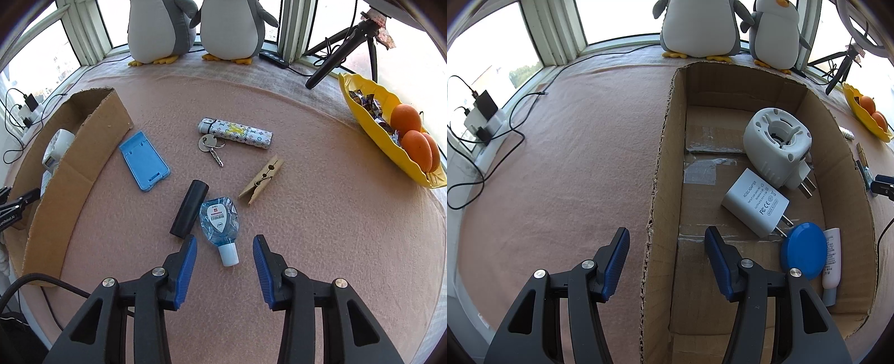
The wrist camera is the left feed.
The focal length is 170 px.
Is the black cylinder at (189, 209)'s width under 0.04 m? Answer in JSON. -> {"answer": true}
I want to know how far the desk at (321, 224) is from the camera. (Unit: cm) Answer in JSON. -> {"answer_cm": 14}
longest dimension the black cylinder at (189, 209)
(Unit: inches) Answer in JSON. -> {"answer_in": 2}
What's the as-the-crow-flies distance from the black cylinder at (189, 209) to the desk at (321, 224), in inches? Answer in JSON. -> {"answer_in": 5}
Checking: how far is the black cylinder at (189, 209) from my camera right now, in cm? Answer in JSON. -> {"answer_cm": 14}
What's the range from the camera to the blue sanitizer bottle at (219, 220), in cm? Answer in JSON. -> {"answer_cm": 13}
